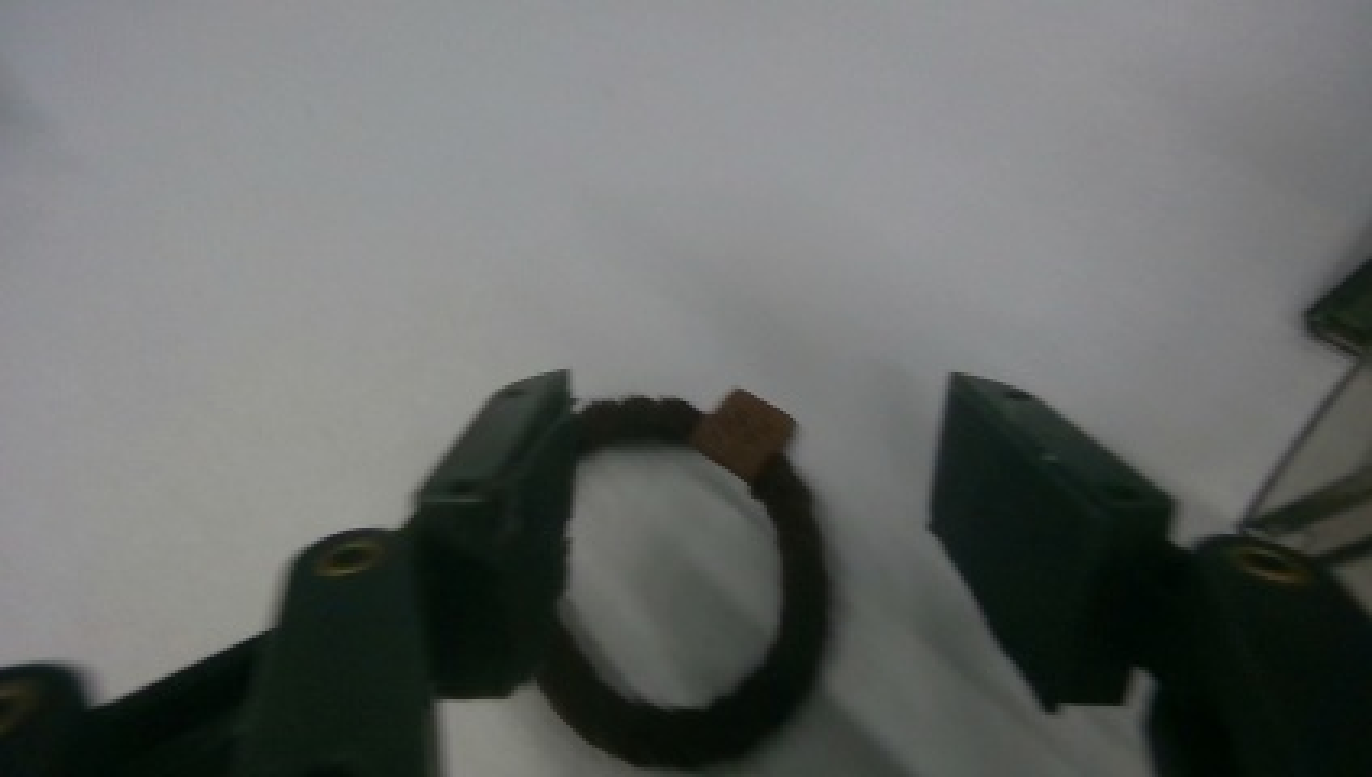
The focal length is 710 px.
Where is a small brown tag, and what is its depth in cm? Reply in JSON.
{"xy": [739, 435], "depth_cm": 13.1}
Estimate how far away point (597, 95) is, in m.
0.187
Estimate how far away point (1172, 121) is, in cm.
16.5
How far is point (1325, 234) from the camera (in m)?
0.146
